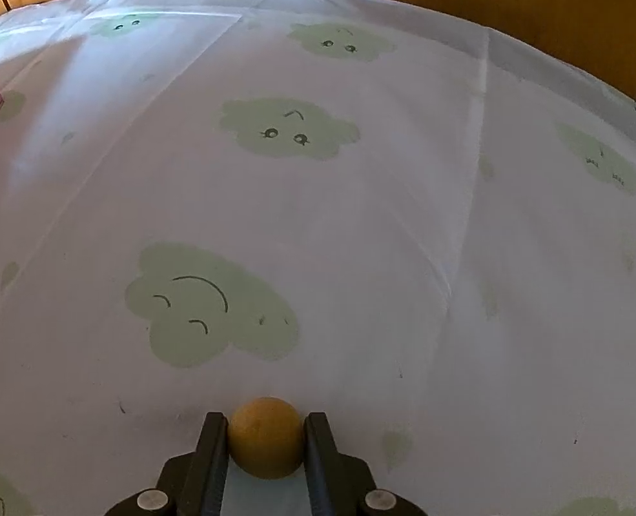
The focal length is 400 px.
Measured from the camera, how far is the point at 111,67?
21.1 centimetres

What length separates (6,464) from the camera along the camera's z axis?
96 mm

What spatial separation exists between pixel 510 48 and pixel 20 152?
0.332 meters

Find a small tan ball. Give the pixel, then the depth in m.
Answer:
(265, 436), 0.099 m

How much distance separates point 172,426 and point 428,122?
17.7 cm

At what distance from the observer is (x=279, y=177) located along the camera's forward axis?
165mm

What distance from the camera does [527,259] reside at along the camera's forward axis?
152mm

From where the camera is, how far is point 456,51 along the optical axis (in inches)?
9.06

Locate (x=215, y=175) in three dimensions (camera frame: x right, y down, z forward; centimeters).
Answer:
(-4.3, -3.6, 16.4)

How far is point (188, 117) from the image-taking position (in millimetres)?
183

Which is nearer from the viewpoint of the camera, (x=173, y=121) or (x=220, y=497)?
(x=220, y=497)

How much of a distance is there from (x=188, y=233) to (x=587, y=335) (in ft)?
0.554

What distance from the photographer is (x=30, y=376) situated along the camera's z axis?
11.4cm

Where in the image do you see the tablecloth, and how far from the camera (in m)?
(403,230), 0.154 m

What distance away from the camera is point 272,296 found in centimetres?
13.8

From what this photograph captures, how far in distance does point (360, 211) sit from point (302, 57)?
117mm

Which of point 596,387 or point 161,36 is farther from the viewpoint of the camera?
point 161,36

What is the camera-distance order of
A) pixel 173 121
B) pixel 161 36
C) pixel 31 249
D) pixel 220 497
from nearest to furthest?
1. pixel 220 497
2. pixel 31 249
3. pixel 173 121
4. pixel 161 36

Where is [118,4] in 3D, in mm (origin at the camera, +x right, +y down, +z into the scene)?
(-165, -239, 271)
